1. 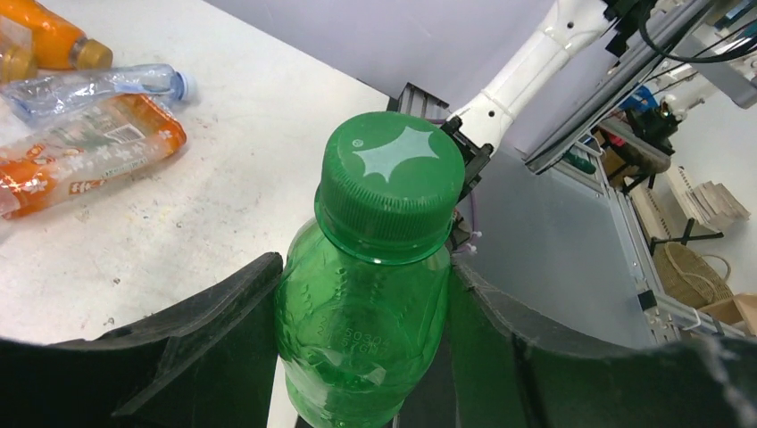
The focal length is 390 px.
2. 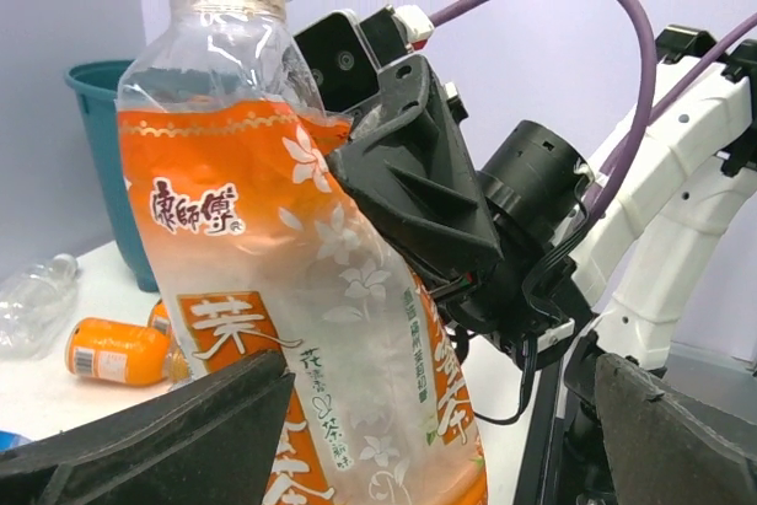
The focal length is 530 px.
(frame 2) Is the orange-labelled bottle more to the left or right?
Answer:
left
